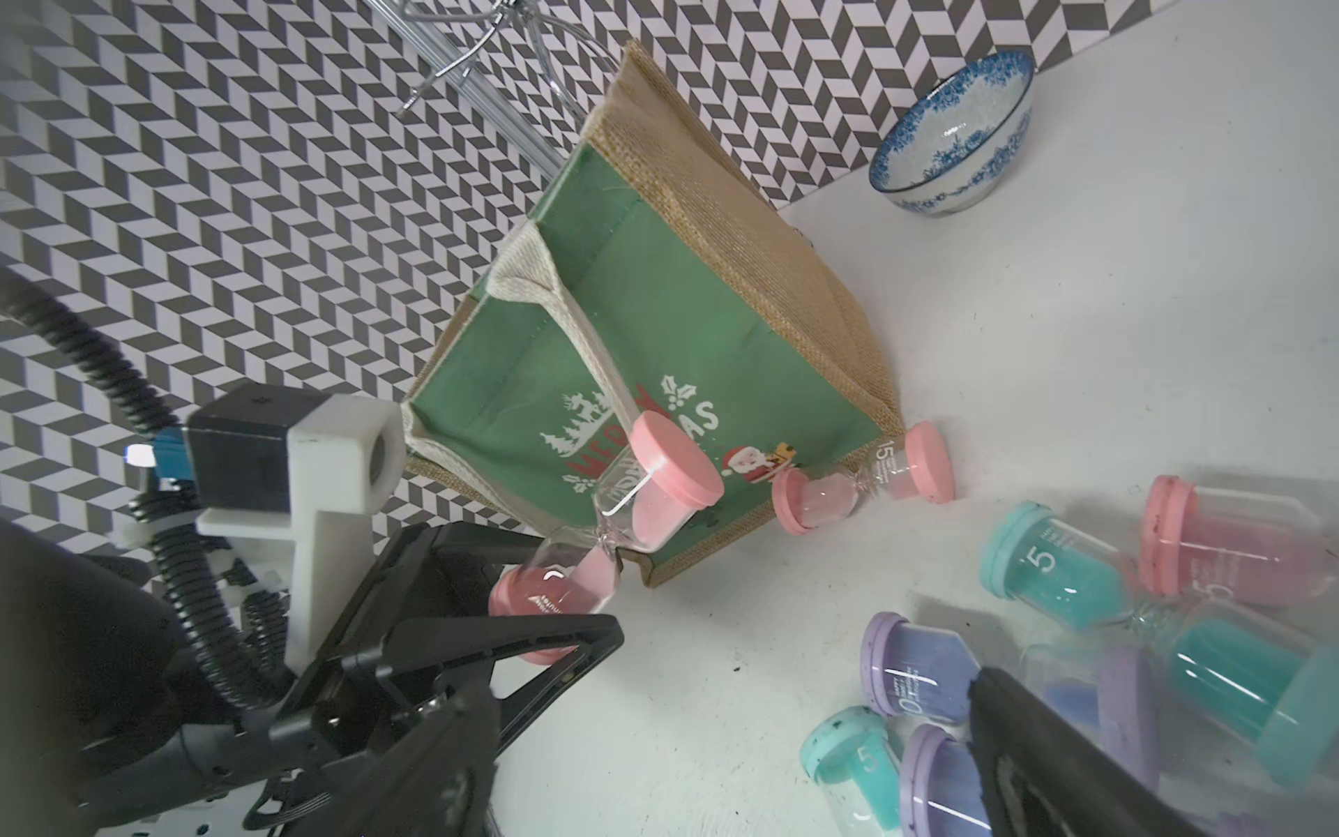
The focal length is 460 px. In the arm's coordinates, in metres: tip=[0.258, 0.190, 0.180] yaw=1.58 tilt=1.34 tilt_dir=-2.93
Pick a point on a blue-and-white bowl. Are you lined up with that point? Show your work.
Blue-and-white bowl: at (936, 181)
Going straight down, the gripper lands at: (958, 811)
Offset right in the image ≈ 0.122 m, ignoring height (the point only appears left of the landing spot because of the viewpoint)
Offset up in the image ≈ 0.348 m
Image right, in the arm's axes = (cos(yaw), sin(yaw)) = (cos(1.58), sin(1.58)) = (-0.009, 1.000)
Image up, in the arm's axes = (-sin(yaw), cos(yaw)) = (-1.000, -0.009)
Move = offset right · image right + offset up · image up = 0.122 · (-0.009, 1.000) + 0.348 · (-1.000, -0.009) = (-0.349, 0.119) m
New position = tip + move = (0.258, 0.190) + (-0.349, 0.119) = (-0.091, 0.309) m
Distance to move = √((-0.349)² + 0.119²) = 0.369 m
Lined up (within 0.02 m)? 0.369 ≥ 0.02, so no
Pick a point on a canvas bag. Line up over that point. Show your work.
Canvas bag: at (653, 298)
Going straight down, the gripper lands at: (958, 811)
Offset right in the image ≈ -0.030 m
Offset up in the image ≈ 0.181 m
Image right, in the arm's axes = (cos(yaw), sin(yaw)) = (cos(1.58), sin(1.58)) = (-0.009, 1.000)
Image up, in the arm's axes = (-sin(yaw), cos(yaw)) = (-1.000, -0.009)
Move = offset right · image right + offset up · image up = -0.030 · (-0.009, 1.000) + 0.181 · (-1.000, -0.009) = (-0.181, -0.032) m
New position = tip + move = (0.258, 0.190) + (-0.181, -0.032) = (0.077, 0.158) m
Distance to move = √((-0.181)² + (-0.032)²) = 0.184 m
Already lined up (within 0.02 m)? 0.184 ≥ 0.02, so no
